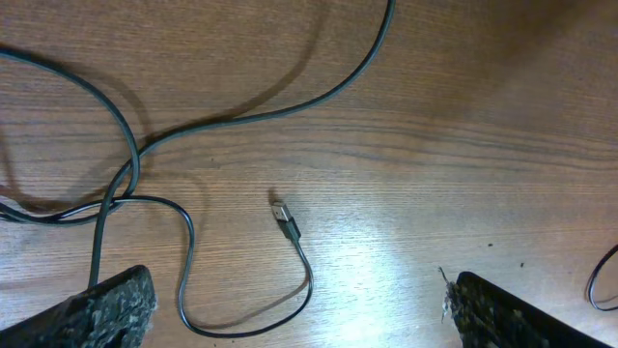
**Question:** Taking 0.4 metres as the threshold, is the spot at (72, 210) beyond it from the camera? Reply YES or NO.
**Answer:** NO.

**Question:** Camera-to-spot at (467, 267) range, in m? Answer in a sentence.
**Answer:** Measured from the camera, the spot at (467, 267) is 0.314 metres away.

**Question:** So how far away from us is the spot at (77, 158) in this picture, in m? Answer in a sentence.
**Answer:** From the viewpoint of this photo, the spot at (77, 158) is 0.177 metres away.

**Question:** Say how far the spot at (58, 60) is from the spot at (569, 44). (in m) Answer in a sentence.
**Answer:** The spot at (58, 60) and the spot at (569, 44) are 0.362 metres apart.

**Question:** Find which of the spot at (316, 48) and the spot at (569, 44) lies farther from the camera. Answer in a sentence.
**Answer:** Between the spot at (316, 48) and the spot at (569, 44), the more distant from the lens is the spot at (569, 44).

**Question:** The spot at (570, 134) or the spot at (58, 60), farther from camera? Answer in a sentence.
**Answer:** Of the two, the spot at (570, 134) and the spot at (58, 60), the farther is the spot at (570, 134).

